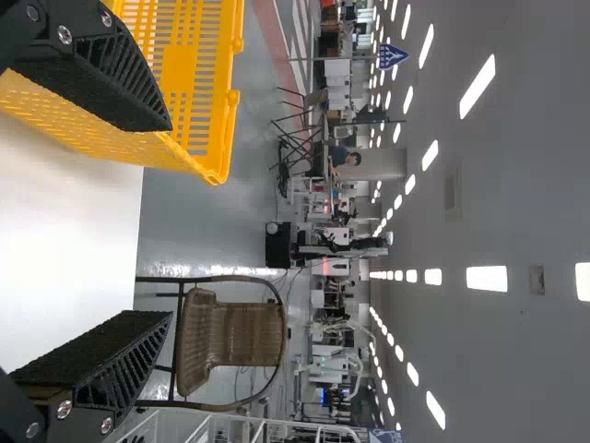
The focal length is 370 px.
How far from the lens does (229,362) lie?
1791 mm

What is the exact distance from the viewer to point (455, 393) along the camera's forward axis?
5.359 meters

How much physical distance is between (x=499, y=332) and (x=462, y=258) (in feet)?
4.444

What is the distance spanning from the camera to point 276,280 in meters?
5.240

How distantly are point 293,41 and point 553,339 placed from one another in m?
5.627

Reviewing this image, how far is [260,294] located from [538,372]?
9.459 feet

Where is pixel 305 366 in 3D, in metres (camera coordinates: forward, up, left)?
(7.325, -2.986, -0.132)

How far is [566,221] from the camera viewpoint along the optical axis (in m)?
2.807

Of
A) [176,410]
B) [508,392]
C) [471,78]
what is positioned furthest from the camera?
[471,78]

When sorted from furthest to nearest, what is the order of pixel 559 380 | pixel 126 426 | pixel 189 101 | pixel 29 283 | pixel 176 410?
pixel 559 380, pixel 176 410, pixel 126 426, pixel 189 101, pixel 29 283

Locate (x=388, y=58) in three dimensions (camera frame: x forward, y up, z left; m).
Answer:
(5.888, 2.623, -1.456)

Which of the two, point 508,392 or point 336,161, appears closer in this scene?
point 508,392

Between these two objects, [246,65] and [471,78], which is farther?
[471,78]

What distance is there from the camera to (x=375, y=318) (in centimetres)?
942.2

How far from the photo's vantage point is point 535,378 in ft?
10.666

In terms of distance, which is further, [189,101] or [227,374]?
[227,374]

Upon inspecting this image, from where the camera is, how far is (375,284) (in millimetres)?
9627

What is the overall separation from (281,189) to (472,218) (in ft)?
8.816

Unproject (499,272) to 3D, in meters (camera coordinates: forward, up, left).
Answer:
(3.926, -0.582, -2.175)

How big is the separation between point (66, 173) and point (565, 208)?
335.5 cm

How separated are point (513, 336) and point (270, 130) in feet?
12.155

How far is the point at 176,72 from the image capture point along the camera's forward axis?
50.5cm

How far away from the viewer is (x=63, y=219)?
460 millimetres
